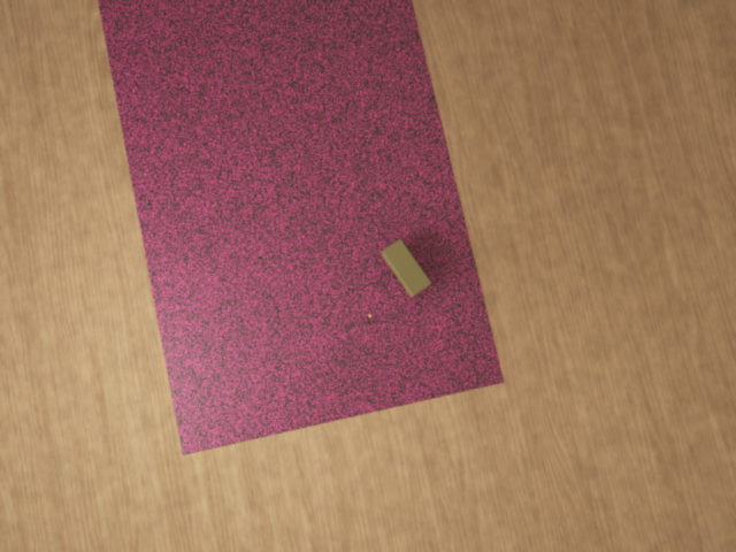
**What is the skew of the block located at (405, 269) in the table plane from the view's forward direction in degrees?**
34 deg.

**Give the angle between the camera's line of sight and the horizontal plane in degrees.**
86 deg.

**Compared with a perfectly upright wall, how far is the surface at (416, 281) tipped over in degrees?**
90 deg.

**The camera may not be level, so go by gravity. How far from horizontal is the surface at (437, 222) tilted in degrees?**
0 deg.

